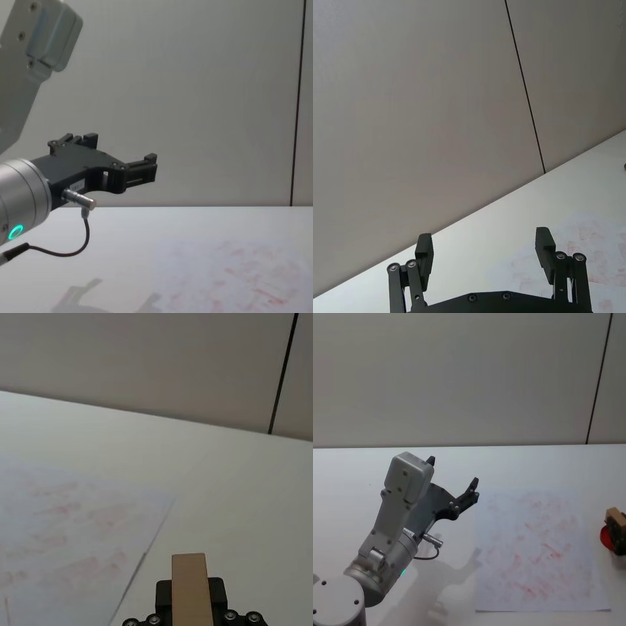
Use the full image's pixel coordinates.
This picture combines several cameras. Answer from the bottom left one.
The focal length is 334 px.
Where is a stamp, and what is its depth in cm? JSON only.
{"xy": [190, 580], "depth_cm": 16.0}
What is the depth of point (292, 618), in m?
0.206
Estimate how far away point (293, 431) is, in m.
0.397
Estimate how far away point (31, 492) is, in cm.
29.0
